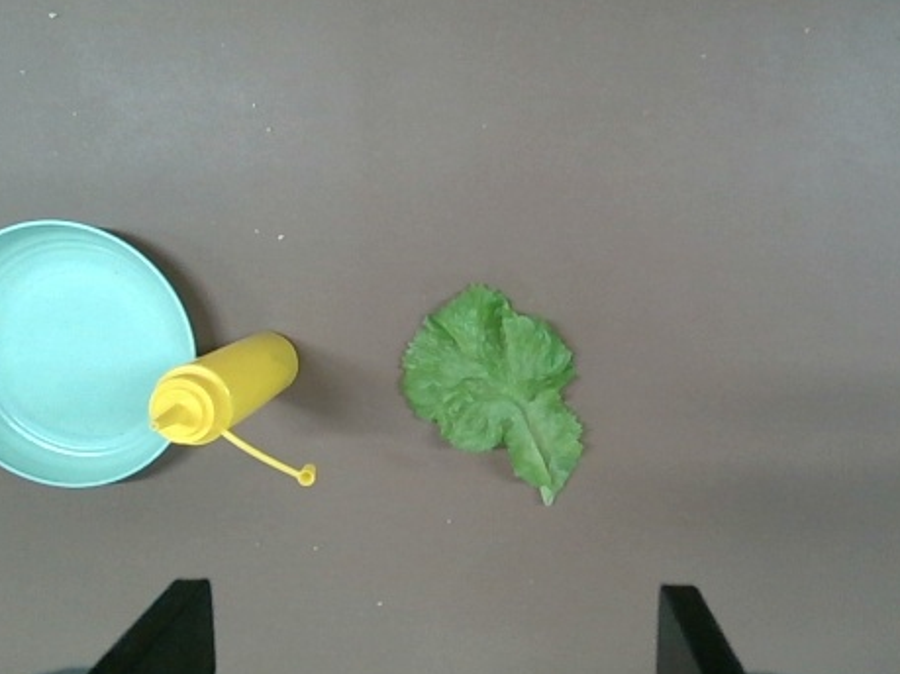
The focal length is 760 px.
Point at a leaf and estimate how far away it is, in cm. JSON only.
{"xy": [485, 367], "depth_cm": 55.2}
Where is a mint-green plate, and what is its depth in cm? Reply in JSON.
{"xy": [59, 328], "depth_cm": 56.7}
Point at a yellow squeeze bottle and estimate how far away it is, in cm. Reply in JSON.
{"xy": [210, 392], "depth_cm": 41.8}
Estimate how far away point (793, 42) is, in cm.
52.2
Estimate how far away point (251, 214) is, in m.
0.553
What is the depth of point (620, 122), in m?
0.534
